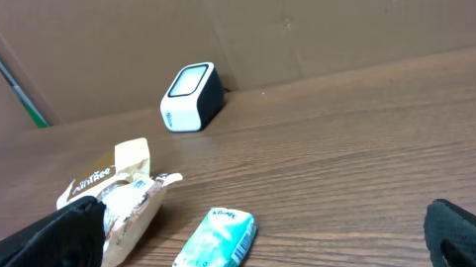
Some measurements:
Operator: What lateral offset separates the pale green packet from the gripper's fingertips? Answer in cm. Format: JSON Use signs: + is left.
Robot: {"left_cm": 5.5}
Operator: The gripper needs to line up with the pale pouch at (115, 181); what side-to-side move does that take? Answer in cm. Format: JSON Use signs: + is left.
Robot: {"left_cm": 19.7}
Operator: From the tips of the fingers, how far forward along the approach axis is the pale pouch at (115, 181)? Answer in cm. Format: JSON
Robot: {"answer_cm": 24.5}
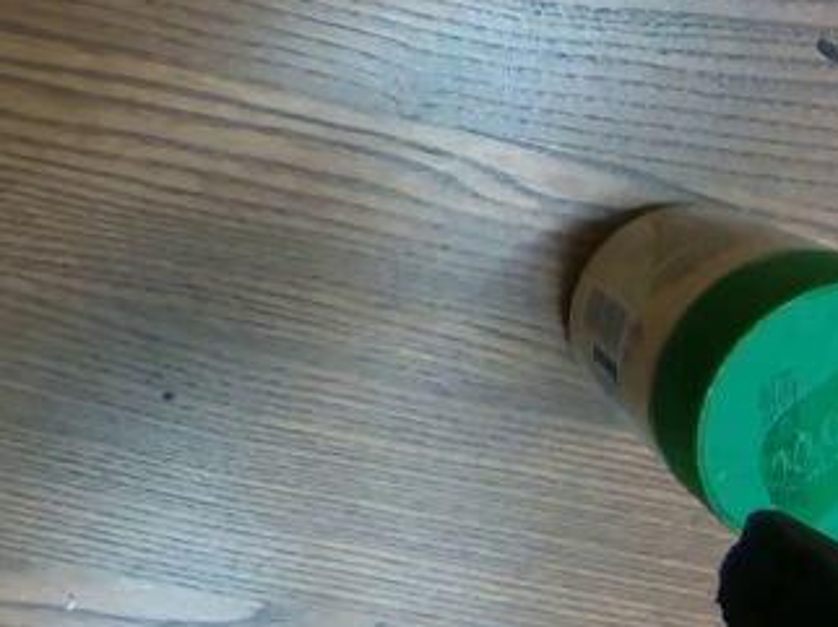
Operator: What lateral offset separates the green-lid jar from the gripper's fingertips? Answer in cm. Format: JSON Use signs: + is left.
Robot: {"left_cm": -10.1}
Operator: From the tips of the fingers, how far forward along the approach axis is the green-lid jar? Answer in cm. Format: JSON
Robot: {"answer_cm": 7.6}
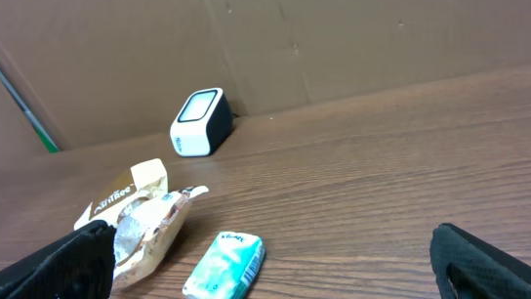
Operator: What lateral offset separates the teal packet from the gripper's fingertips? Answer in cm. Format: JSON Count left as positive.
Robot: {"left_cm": 5.4}
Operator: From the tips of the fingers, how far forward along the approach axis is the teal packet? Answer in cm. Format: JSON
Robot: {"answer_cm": 13.6}
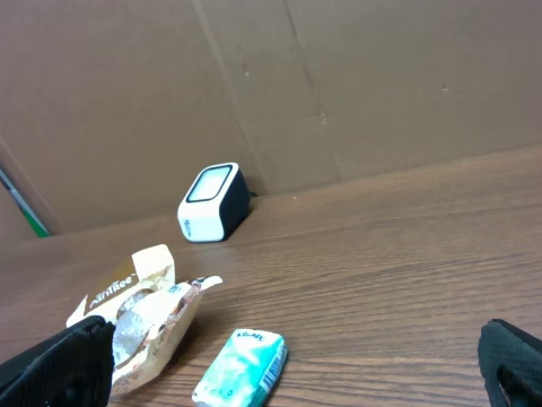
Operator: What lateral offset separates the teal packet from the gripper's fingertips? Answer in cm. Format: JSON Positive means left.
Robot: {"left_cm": 5.5}
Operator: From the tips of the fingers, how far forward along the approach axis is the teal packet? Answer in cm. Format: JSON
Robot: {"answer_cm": 13.2}
